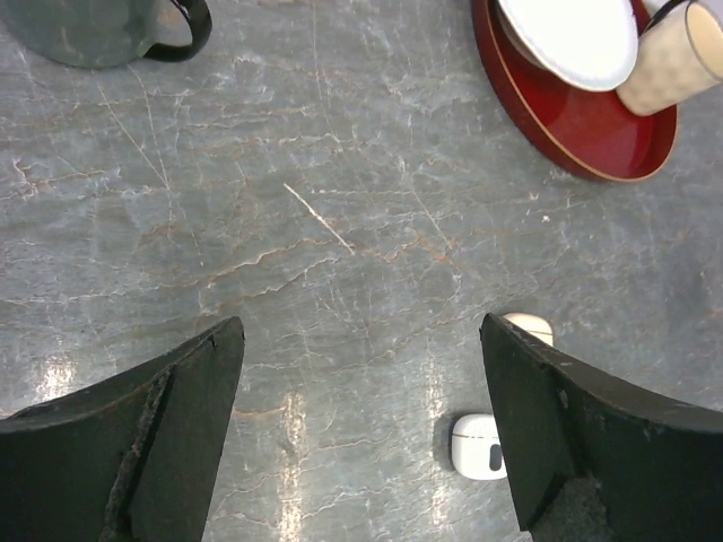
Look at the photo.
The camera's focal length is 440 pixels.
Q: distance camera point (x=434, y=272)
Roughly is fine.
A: 35cm
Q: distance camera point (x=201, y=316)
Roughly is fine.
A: 27cm
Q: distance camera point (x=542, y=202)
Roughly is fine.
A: 42cm
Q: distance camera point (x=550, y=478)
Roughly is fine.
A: 9cm
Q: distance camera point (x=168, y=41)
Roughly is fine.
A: 24cm
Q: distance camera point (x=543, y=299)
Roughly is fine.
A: 40cm
